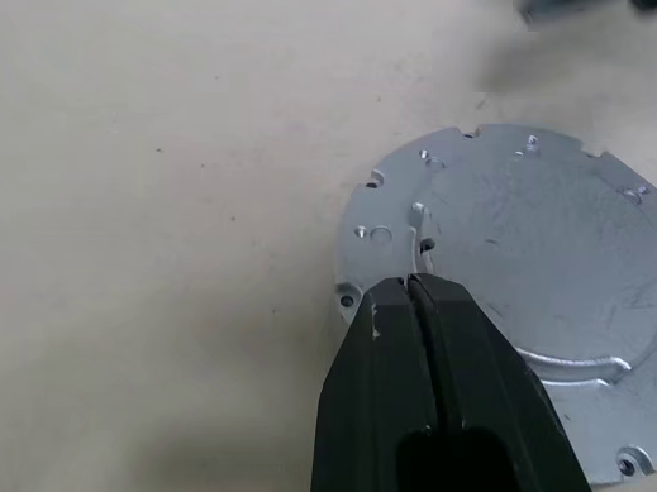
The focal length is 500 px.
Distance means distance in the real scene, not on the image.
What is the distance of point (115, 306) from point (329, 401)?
83 mm

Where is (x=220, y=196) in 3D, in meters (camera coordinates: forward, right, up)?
(0.150, -0.032, 0.015)

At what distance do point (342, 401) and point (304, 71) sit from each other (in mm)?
143

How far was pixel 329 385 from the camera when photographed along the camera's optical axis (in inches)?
2.83

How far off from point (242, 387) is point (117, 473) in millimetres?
31

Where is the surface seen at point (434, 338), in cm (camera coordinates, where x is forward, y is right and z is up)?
(7.2, 1.6, -1.3)

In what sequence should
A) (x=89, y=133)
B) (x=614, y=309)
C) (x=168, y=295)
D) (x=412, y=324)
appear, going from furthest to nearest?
(x=89, y=133)
(x=168, y=295)
(x=614, y=309)
(x=412, y=324)

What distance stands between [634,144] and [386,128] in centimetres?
9.1

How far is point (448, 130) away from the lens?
0.442 feet

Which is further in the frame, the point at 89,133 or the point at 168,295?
the point at 89,133

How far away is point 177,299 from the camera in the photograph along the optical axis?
0.132 meters

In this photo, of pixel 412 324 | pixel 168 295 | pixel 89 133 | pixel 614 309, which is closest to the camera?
pixel 412 324

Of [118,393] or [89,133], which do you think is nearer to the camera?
[118,393]

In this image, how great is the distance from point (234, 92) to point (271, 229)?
0.058 m

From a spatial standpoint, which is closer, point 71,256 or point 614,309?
point 614,309

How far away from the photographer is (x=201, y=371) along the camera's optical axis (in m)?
0.122

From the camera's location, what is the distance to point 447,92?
180 millimetres

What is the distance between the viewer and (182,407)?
4.63 inches

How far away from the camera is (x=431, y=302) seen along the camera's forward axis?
0.275 feet

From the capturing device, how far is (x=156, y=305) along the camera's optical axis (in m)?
0.131

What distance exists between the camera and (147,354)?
124 millimetres

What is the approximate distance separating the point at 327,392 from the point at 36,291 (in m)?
0.096

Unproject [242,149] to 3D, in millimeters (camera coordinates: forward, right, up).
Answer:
(160, -27, 31)
